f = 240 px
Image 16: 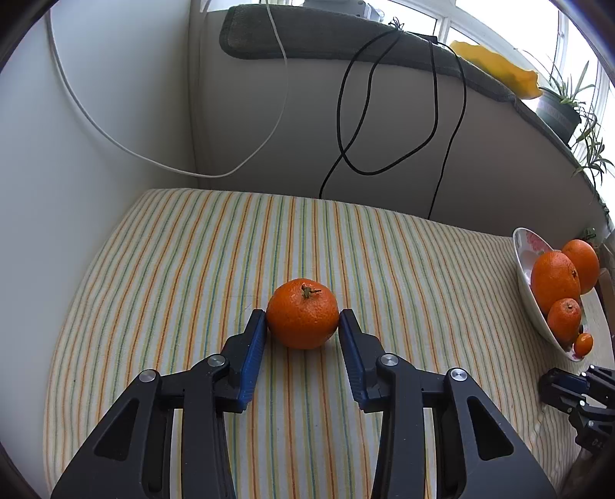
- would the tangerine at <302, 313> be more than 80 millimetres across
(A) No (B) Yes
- A
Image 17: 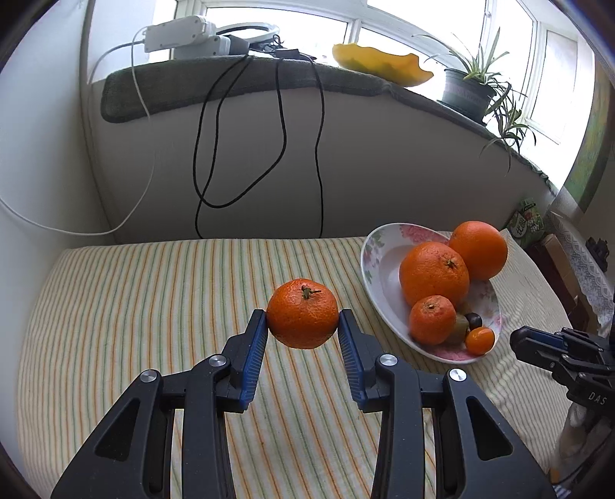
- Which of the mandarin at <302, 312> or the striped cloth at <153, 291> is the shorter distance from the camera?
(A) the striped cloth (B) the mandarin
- B
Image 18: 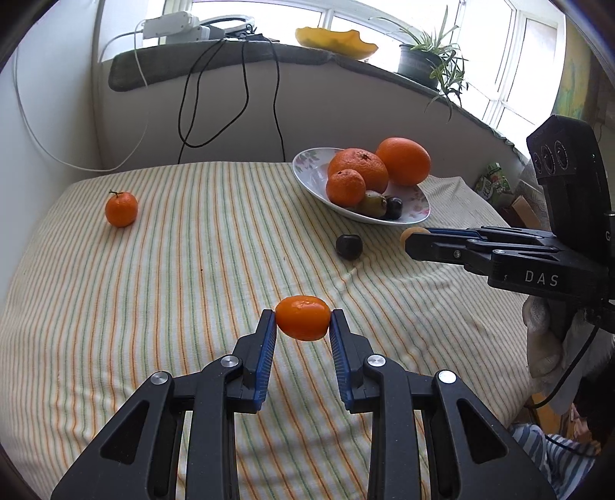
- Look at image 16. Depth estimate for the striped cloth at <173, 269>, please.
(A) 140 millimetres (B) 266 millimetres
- A
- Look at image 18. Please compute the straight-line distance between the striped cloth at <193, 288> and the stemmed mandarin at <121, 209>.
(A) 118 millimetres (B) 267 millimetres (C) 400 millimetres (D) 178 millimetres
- A
